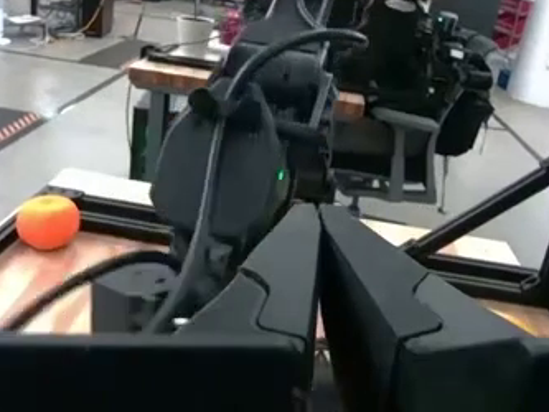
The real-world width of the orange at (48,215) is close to 0.076 metres.
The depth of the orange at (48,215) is 0.682 metres.
